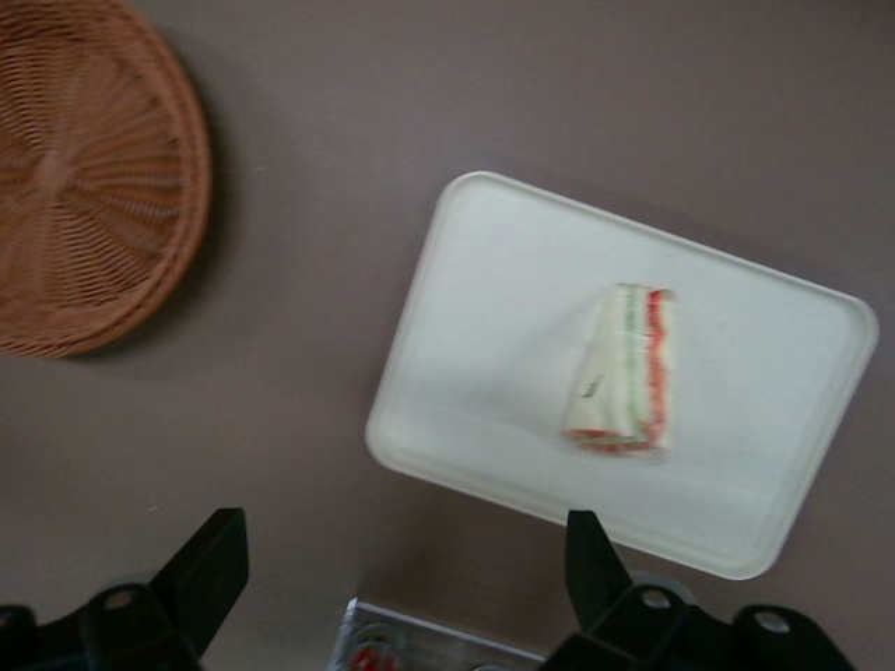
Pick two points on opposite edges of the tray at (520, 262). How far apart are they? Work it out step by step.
Actual span ≈ 38.1 cm
Opposite edges: (405, 308), (825, 448)
Span in pixels = √((825 − 405)² + (448 − 308)²) = 443 px
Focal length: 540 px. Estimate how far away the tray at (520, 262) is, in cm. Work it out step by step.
Depth = focal length × actual span ÷ span in pixels = 540 × 38.1 ÷ 443 = 46.4 cm
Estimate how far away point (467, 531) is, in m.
0.492
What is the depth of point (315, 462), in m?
0.488
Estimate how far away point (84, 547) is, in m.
0.509
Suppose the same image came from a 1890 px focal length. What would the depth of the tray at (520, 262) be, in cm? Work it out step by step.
Depth = focal length × actual span ÷ span in pixels = 1890 × 38.1 ÷ 443 = 162.5 cm
